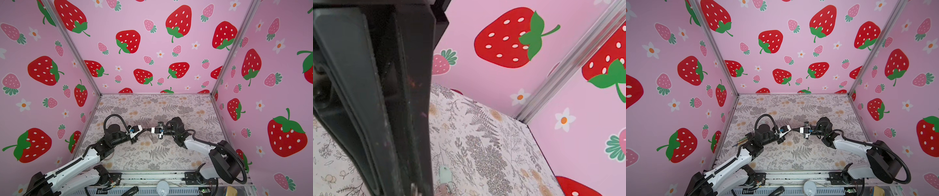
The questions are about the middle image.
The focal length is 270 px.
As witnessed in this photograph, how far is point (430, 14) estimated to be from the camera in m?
0.119

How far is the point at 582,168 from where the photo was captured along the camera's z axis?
70.8cm

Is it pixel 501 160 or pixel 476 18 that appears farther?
pixel 476 18

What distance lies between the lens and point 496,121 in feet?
2.425

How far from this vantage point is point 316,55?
0.096 metres

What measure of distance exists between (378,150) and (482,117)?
0.616 meters

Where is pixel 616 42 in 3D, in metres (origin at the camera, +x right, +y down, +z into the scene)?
(0.360, -0.136, 0.746)

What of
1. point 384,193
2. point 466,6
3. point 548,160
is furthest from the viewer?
point 548,160

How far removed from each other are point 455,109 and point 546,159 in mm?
310

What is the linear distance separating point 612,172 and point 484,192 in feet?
1.028

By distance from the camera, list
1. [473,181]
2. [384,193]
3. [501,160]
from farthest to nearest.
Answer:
[501,160] → [473,181] → [384,193]

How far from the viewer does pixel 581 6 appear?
0.737 meters

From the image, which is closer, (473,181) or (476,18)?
(473,181)

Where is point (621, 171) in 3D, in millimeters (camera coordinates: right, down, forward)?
(307, 140, 644)

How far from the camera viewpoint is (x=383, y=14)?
0.111 meters

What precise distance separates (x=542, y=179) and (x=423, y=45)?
2.008ft

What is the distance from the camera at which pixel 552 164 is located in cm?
77.7

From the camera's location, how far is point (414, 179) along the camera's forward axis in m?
0.105

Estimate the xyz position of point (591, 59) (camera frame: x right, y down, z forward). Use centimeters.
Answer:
(31.7, -10.2, 78.6)

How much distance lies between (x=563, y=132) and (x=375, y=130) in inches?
29.19

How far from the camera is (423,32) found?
115 mm

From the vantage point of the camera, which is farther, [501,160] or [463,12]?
[463,12]
